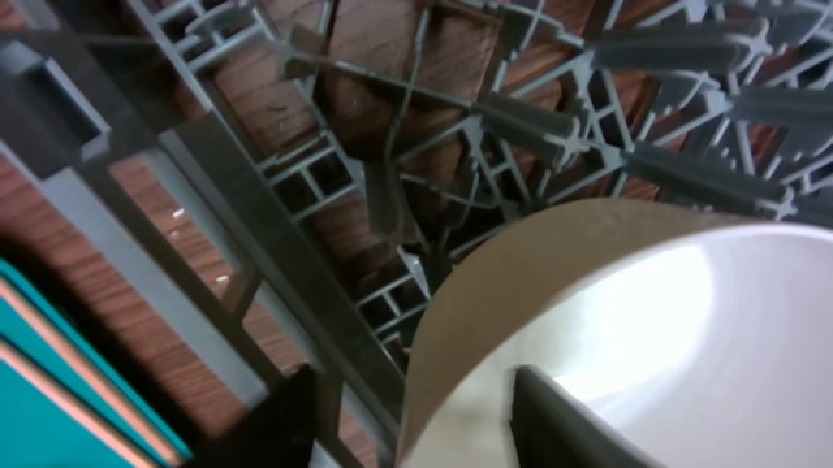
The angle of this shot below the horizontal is 66 deg.
